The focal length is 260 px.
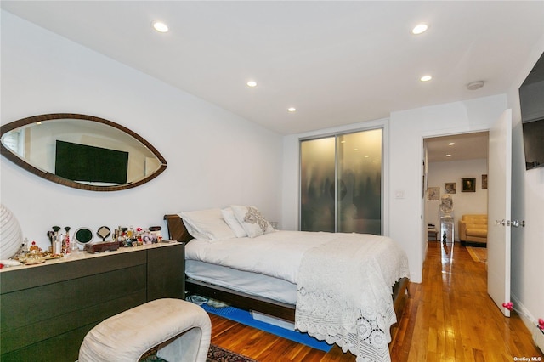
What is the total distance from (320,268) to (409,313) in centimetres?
139

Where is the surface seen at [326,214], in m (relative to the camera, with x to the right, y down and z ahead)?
(1.02, 0.63, 4.82)

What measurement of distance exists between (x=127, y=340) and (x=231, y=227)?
1846 millimetres

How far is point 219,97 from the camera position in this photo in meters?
3.41

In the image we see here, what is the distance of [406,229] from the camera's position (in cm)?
373

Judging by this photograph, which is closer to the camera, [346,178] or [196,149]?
[196,149]

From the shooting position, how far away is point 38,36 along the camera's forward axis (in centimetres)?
204

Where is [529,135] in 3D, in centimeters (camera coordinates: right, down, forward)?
(217, -38, 219)

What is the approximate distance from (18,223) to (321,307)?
7.23ft

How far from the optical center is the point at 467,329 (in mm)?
2324

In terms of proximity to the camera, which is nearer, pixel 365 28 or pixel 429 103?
pixel 365 28

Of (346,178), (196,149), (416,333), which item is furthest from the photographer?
(346,178)

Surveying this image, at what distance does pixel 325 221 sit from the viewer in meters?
4.82

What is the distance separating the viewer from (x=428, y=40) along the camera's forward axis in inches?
83.5

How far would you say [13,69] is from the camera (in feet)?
6.24

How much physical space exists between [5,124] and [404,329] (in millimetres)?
3574

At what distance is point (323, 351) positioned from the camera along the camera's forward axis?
2012mm

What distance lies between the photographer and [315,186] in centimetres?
497

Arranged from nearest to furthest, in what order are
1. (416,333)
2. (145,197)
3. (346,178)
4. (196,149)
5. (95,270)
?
(95,270)
(416,333)
(145,197)
(196,149)
(346,178)

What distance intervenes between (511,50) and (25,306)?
4.12 m

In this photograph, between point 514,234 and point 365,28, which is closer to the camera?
point 365,28

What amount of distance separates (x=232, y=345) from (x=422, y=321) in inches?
70.9

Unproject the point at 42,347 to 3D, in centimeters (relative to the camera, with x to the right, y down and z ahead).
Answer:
(-143, 104, 162)
